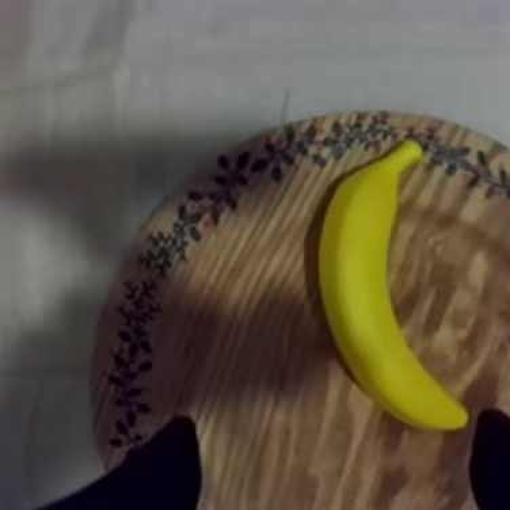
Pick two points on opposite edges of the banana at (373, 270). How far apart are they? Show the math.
Actual size ≈ 14.1 cm
Edge pixels: (356, 169), (400, 420)
Apparent size = √((400 - 356)² + (420 - 169)²) = 255 px
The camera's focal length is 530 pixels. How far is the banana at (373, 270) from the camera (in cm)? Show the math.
Depth = focal length · actual size / apparent size = 530 · 14.1 / 255 = 29.3 cm
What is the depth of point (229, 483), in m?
0.297
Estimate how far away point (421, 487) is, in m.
0.298
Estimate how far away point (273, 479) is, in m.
0.301
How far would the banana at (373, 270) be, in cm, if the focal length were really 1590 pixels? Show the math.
Depth = focal length · actual size / apparent size = 1590 · 14.1 / 255 = 87.9 cm
